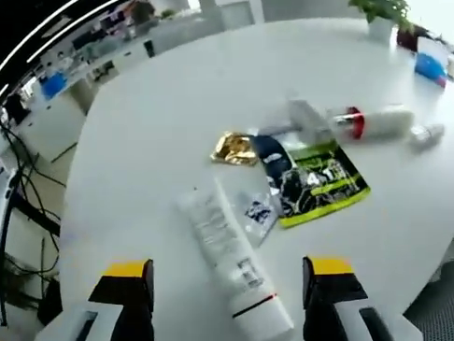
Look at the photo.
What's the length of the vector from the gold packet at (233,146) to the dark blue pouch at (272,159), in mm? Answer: 62 mm.
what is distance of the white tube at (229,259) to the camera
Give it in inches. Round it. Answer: 6 in.
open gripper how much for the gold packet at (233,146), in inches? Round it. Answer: 2 in.
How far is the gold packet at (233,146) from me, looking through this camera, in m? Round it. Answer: 0.28 m.
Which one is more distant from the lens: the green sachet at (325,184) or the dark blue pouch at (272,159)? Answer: The dark blue pouch.
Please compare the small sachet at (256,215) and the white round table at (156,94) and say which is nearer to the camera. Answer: The small sachet.
